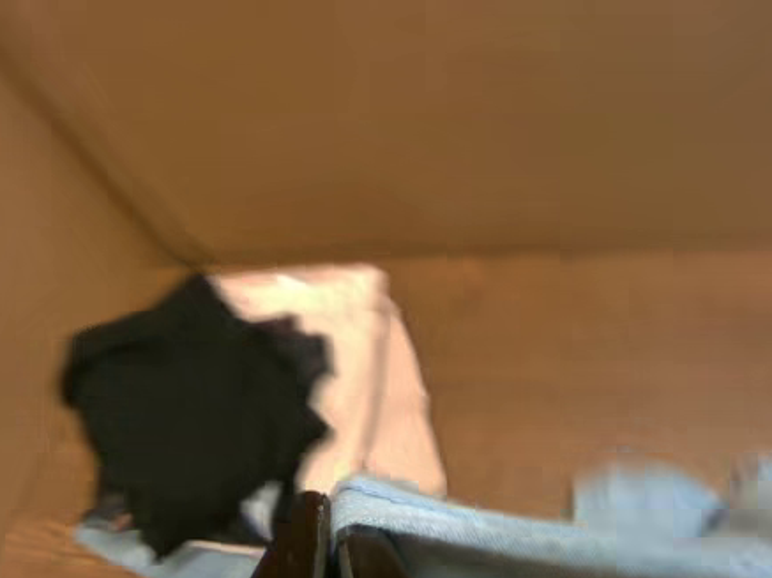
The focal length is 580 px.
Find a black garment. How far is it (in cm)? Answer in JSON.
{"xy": [186, 395], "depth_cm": 49.7}
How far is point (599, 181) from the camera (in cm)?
55.5
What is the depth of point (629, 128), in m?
0.50
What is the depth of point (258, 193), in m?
0.69
